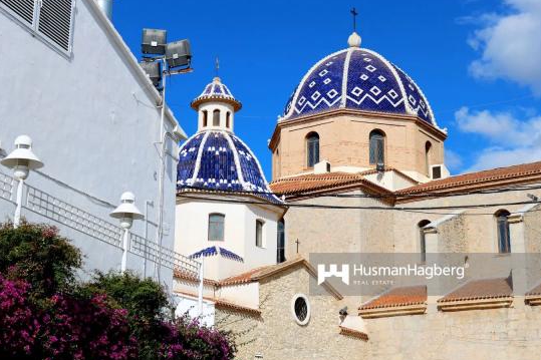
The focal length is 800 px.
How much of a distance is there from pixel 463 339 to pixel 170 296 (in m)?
12.0

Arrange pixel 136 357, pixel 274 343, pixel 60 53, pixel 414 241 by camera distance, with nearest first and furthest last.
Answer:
pixel 136 357, pixel 60 53, pixel 274 343, pixel 414 241

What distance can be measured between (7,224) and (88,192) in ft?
12.9

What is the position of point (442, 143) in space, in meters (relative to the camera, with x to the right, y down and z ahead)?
(6.64, -1.40, 31.01)

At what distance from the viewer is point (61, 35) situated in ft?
41.1

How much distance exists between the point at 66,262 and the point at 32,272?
570mm

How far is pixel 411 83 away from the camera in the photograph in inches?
1225

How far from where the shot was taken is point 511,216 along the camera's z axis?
22611 mm

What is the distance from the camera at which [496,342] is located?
72.7 ft

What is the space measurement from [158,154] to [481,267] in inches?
528

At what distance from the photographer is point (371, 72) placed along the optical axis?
3078cm

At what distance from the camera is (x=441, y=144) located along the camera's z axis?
30.9 metres

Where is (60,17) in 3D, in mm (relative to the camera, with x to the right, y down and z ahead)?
(-3258, -2526, 12489)

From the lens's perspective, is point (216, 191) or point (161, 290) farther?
point (216, 191)

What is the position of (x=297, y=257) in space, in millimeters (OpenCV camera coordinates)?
(736, 2099, 21827)

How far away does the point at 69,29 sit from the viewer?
12.7 meters

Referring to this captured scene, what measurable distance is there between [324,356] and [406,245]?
6.57 m

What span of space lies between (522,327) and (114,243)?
44.3 ft

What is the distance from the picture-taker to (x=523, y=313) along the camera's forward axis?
859 inches

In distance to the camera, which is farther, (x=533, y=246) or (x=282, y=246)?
(x=282, y=246)

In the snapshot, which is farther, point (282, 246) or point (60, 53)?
point (282, 246)

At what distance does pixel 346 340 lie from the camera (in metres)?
23.1

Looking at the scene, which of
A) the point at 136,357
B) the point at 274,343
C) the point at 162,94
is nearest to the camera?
the point at 136,357
